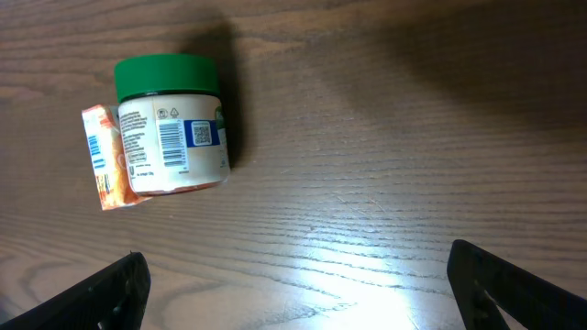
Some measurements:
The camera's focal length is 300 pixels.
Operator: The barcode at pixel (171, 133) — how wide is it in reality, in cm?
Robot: Roughly 1.3 centimetres
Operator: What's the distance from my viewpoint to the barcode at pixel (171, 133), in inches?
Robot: Roughly 7.0 inches
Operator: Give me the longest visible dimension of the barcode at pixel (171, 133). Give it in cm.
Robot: Roughly 2.6 centimetres
